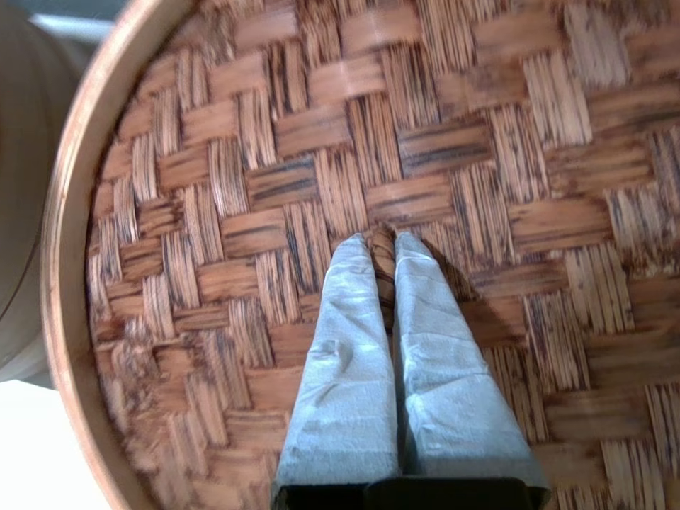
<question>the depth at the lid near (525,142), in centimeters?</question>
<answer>15.0 cm</answer>
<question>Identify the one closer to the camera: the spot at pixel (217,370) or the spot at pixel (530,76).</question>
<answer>the spot at pixel (530,76)</answer>
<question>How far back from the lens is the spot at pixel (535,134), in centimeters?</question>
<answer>14.9 cm</answer>
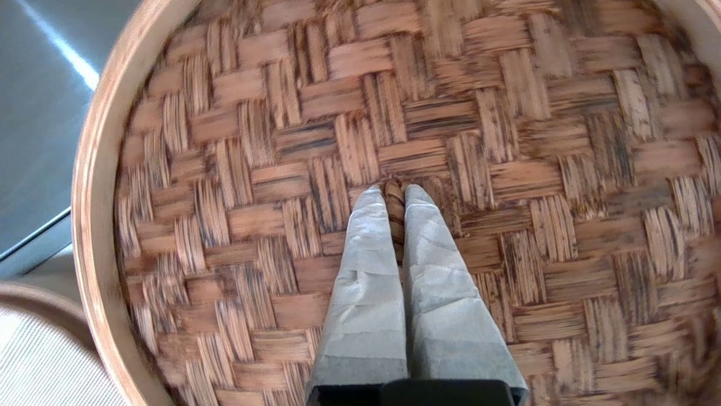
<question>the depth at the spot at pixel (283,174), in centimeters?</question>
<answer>18.7 cm</answer>
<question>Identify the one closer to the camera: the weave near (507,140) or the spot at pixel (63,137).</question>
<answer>the weave near (507,140)</answer>
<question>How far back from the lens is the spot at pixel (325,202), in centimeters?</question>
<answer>18.2 cm</answer>
